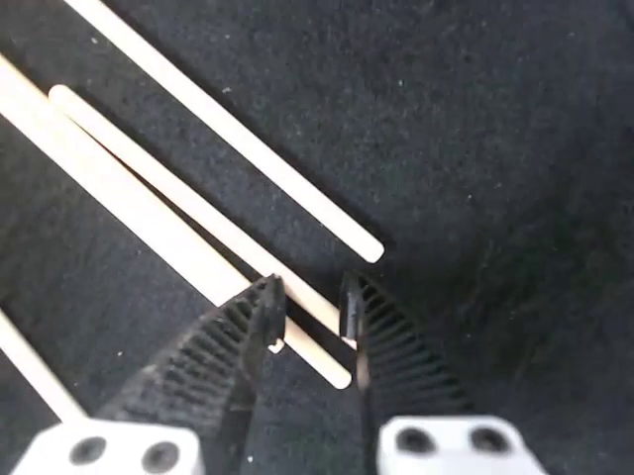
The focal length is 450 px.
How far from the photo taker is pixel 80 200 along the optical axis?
132 mm

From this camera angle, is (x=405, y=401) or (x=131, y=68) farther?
(x=131, y=68)

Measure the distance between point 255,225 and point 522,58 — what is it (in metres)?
0.082

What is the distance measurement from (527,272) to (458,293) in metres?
0.019

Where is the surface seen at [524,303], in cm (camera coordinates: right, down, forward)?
(5.9, 2.0, 12.5)

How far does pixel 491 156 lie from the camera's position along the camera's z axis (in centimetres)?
11.9

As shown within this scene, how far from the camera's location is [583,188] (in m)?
0.119

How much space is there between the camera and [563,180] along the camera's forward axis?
0.119m

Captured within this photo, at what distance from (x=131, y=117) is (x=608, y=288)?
140 mm

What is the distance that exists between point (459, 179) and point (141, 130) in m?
0.089

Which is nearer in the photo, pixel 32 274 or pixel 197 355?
pixel 197 355

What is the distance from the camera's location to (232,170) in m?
0.126

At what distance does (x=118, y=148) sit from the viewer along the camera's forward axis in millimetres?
128

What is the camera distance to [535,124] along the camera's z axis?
11.7 cm

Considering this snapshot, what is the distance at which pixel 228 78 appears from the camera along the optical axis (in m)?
0.121

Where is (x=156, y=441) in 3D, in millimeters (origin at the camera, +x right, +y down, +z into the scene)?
(-26, 35, 74)

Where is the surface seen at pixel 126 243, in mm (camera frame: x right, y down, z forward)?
(-55, 4, 133)

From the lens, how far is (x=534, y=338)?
0.127 metres

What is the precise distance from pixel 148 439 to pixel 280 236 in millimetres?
65

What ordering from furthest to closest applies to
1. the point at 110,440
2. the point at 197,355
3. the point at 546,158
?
the point at 546,158, the point at 197,355, the point at 110,440

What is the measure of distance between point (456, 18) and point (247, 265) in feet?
0.282

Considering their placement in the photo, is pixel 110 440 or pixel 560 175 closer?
pixel 110 440

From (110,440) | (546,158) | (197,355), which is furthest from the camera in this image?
(546,158)
